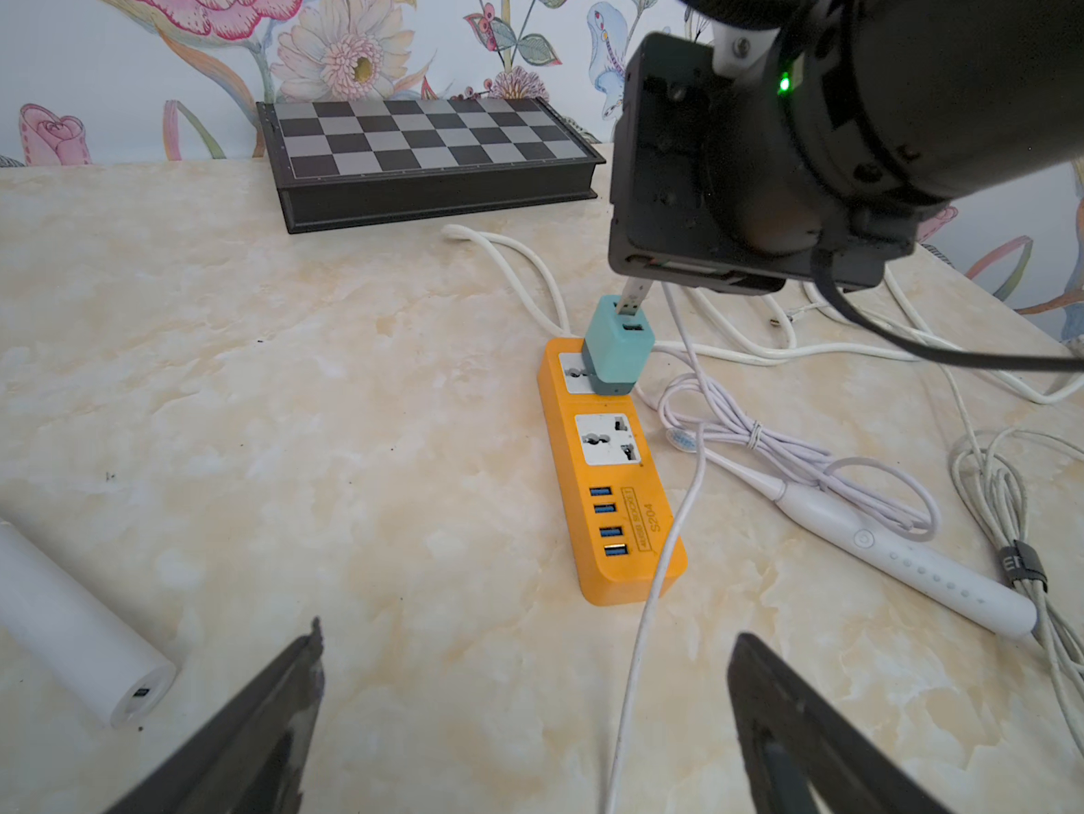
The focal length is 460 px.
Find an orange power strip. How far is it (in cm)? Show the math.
Pixel: (620, 520)
Endpoints: (591, 387), (637, 602)
Span in the image = √((637 - 591)² + (602 - 387)²) = 220 px
Physical span ≈ 11.8 cm
Depth = focal length × physical span / span in the image = 460 × 11.8 / 220 = 24.7 cm
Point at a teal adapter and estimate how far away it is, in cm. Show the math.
Pixel: (614, 354)
Endpoints: (596, 393), (633, 307)
Span in the image = √((633 - 596)² + (393 - 307)²) = 94 px
Physical span ≈ 5.3 cm
Depth = focal length × physical span / span in the image = 460 × 5.3 / 94 = 25.9 cm
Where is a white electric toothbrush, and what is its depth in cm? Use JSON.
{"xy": [33, 592], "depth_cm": 18.9}
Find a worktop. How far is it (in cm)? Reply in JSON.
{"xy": [232, 356], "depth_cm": 30.5}
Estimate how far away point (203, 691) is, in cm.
19.6
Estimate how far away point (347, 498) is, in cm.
25.6
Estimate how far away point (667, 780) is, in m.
0.201
